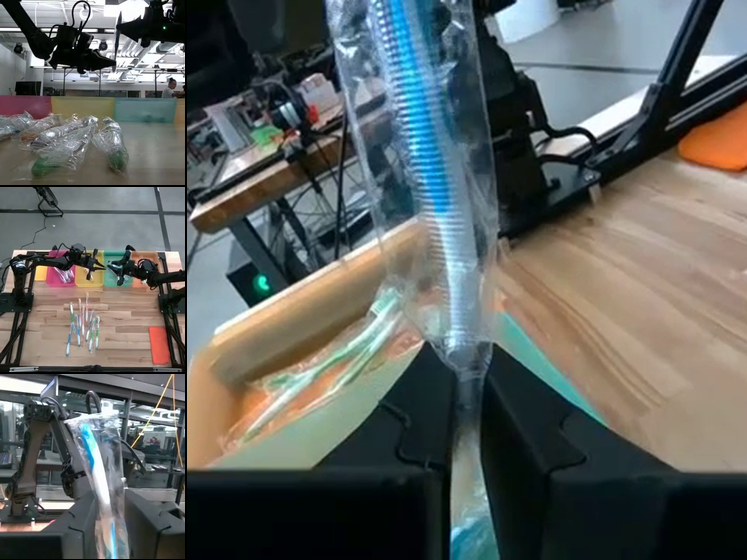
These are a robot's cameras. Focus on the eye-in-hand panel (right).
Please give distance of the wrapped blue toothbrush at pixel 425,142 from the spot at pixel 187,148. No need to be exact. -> 572cm
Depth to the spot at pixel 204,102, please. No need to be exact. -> 15cm
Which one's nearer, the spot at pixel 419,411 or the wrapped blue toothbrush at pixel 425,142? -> the spot at pixel 419,411
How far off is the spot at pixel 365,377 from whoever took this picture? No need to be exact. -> 32cm
